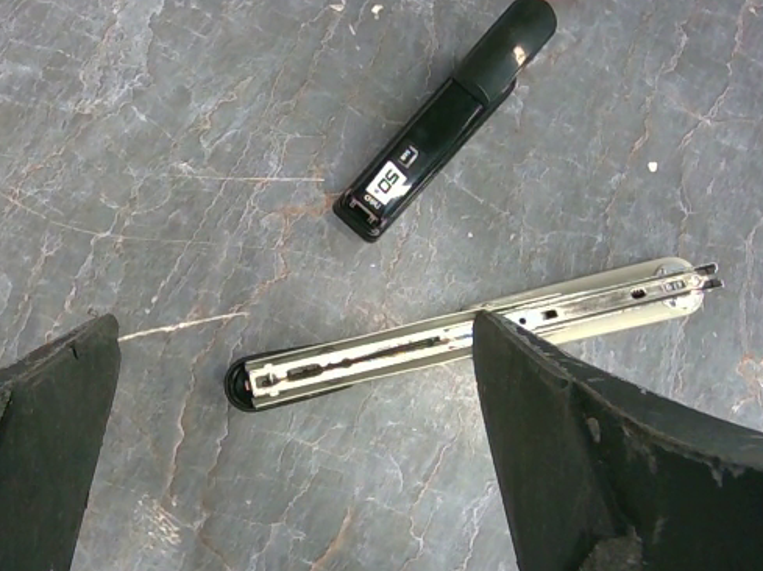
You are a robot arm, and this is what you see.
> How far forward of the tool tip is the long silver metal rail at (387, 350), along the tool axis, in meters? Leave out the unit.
0.080
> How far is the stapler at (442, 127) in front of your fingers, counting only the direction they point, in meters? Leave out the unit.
0.175
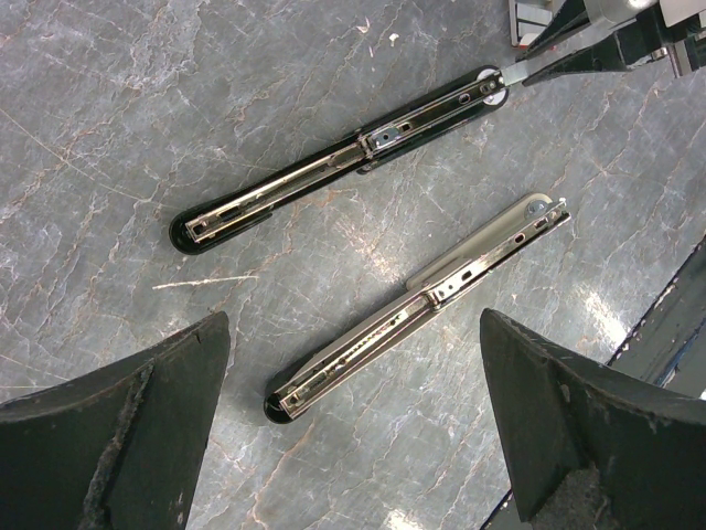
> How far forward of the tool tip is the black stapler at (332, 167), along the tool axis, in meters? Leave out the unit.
0.163
